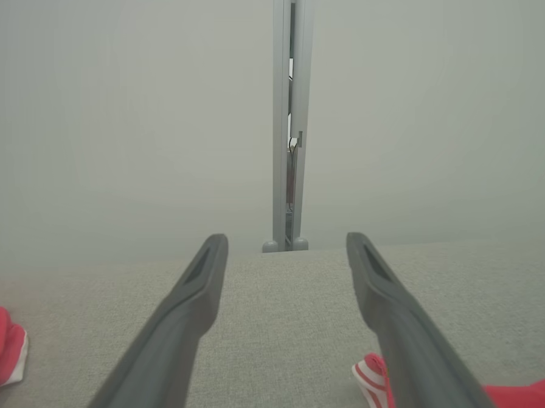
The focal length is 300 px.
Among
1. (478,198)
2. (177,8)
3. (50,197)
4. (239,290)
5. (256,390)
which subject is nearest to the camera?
(256,390)

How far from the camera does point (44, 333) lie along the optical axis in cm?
28.6

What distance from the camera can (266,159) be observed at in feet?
2.17

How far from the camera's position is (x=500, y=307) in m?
0.30

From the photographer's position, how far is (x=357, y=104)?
2.095 ft

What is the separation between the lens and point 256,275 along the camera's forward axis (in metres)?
0.38

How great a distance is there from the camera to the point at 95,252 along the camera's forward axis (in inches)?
27.65

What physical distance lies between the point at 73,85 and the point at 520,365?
2.497ft

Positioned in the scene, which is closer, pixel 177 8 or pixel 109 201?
pixel 177 8

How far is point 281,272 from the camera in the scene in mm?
383

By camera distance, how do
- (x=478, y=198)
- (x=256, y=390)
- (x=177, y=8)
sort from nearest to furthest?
(x=256, y=390) → (x=177, y=8) → (x=478, y=198)

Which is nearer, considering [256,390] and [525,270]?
[256,390]

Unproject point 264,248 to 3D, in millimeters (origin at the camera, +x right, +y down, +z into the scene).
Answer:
(-20, 110, 740)

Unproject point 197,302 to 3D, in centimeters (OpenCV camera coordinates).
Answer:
(-1.9, 2.5, 7.7)

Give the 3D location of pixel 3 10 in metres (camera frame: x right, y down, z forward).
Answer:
(-0.453, -0.328, 0.522)

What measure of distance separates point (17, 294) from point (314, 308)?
34.5 cm

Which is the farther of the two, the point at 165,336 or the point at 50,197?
the point at 50,197

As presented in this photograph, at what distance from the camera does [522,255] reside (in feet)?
1.38

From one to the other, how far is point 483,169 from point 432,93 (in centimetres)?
24.2

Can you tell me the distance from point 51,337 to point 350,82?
628mm

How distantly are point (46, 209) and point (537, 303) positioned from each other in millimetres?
857

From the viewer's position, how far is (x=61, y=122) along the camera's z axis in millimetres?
596

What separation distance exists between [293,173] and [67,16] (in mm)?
496
